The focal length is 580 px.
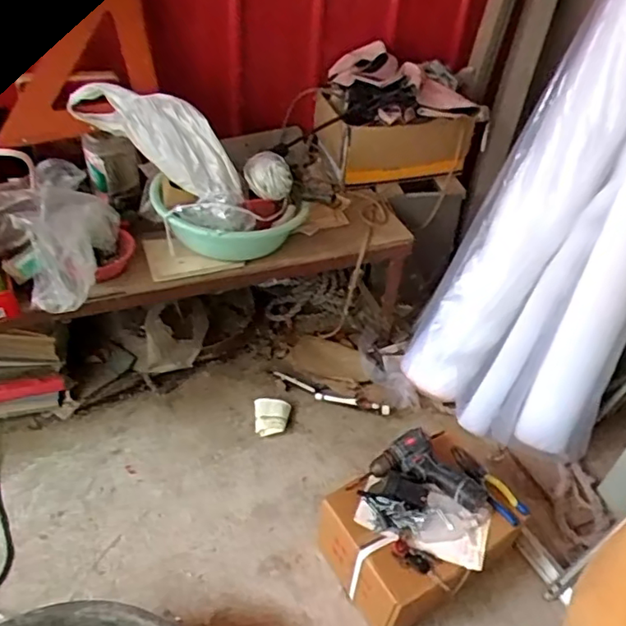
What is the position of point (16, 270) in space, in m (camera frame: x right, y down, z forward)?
(-0.634, -0.090, 1.239)

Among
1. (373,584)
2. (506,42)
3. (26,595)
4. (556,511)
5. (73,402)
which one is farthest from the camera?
(506,42)

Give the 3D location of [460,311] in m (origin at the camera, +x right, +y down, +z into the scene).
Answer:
(0.370, -0.003, 1.458)

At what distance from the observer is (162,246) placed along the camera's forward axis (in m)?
1.407

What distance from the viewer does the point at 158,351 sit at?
1.584m

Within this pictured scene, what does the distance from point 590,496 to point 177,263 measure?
1094 millimetres

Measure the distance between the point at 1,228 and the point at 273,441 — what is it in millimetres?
787

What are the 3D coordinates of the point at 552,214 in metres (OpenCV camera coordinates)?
(0.554, -0.227, 1.344)

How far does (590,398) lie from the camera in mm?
1408

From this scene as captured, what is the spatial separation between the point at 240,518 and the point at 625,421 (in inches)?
37.95

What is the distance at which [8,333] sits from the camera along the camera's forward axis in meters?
1.426

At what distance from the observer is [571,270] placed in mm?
1397

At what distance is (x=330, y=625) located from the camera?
44.71 inches

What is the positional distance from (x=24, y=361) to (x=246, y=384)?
1.876ft

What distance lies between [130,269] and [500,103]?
1153 millimetres

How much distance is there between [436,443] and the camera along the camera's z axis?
1.250 meters

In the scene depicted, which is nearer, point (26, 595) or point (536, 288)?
point (26, 595)

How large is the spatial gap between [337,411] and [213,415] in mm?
327

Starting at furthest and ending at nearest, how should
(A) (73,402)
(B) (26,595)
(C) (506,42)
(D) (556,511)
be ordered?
(C) (506,42) > (A) (73,402) > (D) (556,511) > (B) (26,595)

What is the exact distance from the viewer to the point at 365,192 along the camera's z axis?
5.409 feet

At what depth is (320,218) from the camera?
151.1 centimetres

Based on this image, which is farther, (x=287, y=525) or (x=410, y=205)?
(x=410, y=205)
